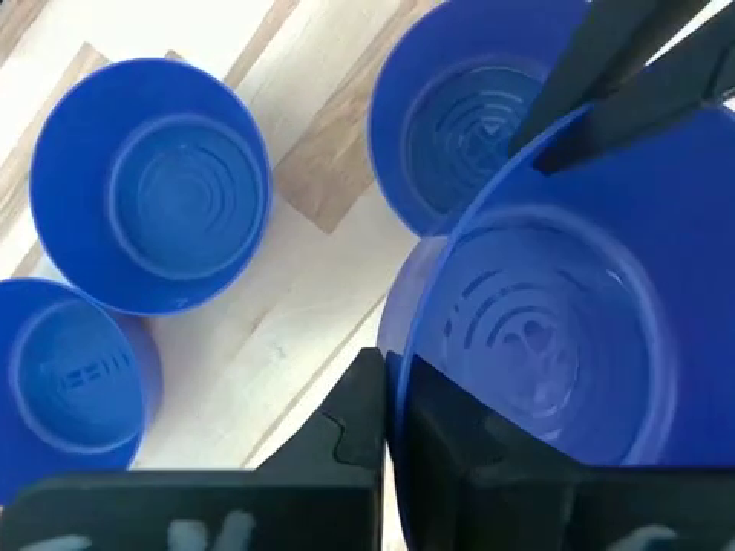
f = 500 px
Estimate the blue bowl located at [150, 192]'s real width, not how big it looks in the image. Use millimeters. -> 111 mm
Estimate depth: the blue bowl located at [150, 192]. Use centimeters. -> 27.5 cm
